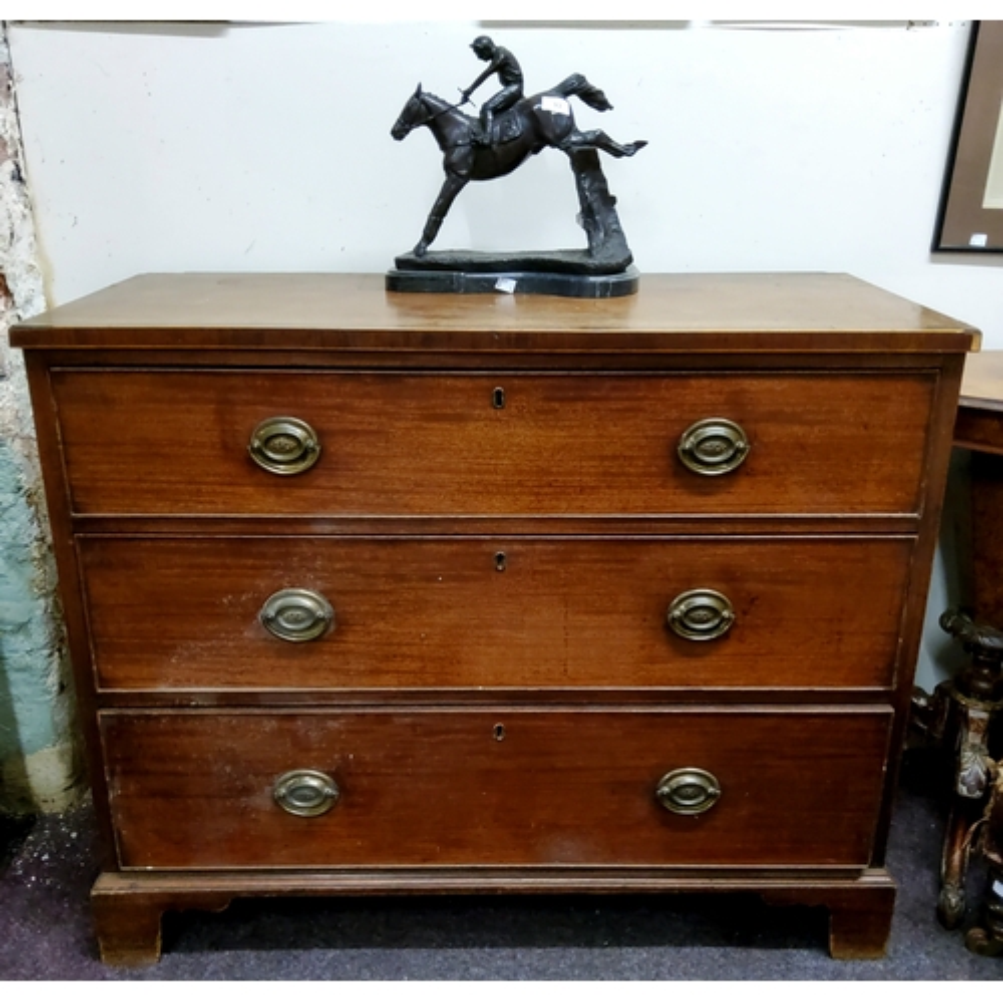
Q: Looking at this photo, what's the depth of the top drawer @ (492, 442)?
A: 1.62 meters
Q: Looking at this photo, what's the depth of the bottom drawer @ (492, 787)?
A: 1.78 meters
Q: Looking at this photo, what's the depth of the bronze horse @ (504, 139)?
A: 1.77 meters
Q: Looking at this photo, what's the depth of the middle drawer @ (494, 614)?
A: 1.70 meters
Q: Looking at this photo, what's the depth of the black marble base @ (514, 281)?
A: 1.79 meters
Q: Looking at this photo, what's the depth of the dark wooden object @ (494, 588)?
A: 1.69 meters
